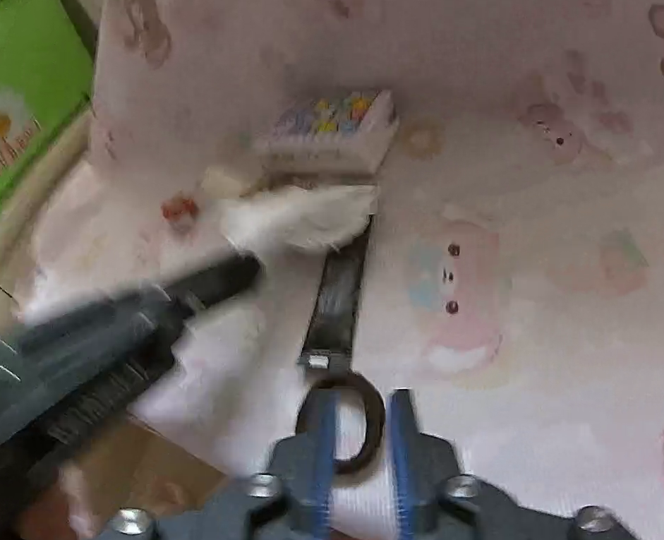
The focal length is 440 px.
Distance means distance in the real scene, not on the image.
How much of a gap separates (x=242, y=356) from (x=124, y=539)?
134 mm

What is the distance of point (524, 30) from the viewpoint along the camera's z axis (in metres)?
0.186

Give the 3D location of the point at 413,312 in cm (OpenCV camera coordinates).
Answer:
(3.3, 1.7, 17.5)

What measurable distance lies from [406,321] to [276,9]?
199 mm

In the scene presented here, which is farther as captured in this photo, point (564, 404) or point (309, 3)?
point (309, 3)

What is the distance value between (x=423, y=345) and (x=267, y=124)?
0.212m

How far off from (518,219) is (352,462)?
126 mm

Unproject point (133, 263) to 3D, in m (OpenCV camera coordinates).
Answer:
(-0.139, -0.006, 0.281)

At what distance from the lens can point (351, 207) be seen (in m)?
0.197

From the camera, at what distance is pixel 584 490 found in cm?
10.8

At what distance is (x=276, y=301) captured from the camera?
0.207 meters

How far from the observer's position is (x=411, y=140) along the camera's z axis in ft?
0.800

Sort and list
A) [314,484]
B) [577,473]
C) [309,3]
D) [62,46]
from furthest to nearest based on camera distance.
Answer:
[62,46]
[309,3]
[577,473]
[314,484]

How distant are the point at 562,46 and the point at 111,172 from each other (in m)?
0.370

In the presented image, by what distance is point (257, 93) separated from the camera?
290 mm

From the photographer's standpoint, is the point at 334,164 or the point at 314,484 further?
the point at 334,164

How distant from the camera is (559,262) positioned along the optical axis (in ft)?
0.532

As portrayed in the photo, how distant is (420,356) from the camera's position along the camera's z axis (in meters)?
0.162

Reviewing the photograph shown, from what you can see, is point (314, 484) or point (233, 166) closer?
point (314, 484)

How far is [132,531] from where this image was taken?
0.064 metres

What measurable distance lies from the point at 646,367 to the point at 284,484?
13.0 centimetres

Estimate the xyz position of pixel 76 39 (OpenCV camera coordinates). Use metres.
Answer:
(-0.415, -0.372, 0.536)

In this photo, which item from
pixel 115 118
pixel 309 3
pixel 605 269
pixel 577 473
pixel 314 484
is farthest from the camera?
pixel 115 118
